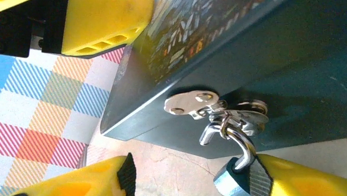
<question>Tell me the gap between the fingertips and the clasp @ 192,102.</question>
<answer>About 3.3 centimeters straight-line.</answer>
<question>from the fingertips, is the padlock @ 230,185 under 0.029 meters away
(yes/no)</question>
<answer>yes</answer>
